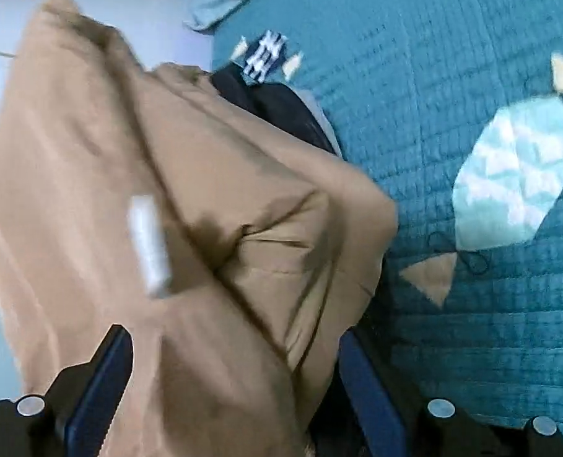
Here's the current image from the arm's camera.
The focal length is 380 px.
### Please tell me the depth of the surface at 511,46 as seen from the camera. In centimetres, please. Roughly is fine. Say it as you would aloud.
twenty centimetres

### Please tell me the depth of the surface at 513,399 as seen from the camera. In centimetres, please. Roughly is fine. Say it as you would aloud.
seventeen centimetres

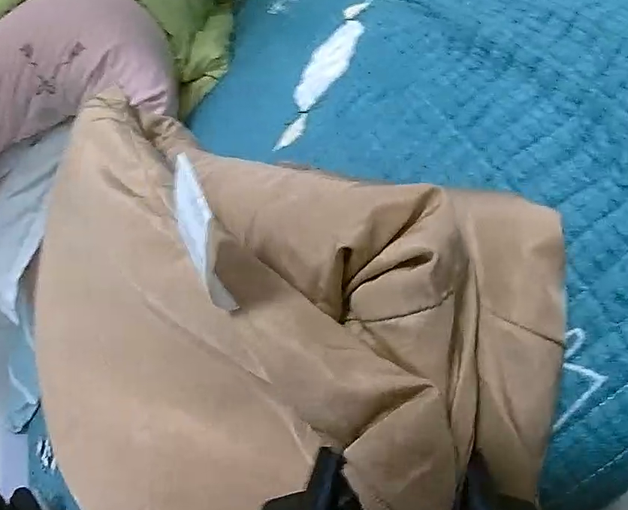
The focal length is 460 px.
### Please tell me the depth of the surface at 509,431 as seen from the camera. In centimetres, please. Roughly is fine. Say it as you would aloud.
ten centimetres

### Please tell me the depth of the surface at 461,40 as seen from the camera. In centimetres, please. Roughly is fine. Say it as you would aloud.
twenty-nine centimetres

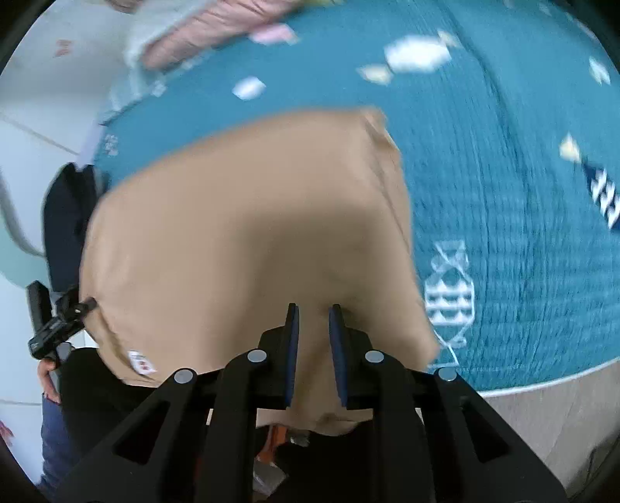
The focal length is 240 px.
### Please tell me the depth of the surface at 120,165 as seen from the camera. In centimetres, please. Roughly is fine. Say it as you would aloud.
forty centimetres

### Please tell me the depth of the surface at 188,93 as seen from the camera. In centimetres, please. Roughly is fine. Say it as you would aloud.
thirty-four centimetres

